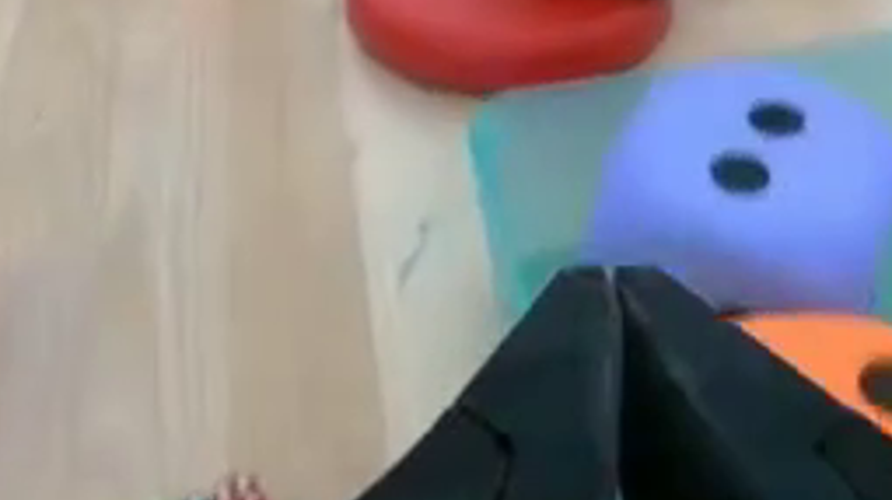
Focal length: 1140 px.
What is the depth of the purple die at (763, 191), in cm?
30.2
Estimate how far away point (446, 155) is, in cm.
43.7
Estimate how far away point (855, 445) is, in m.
0.069
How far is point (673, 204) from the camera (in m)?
0.297
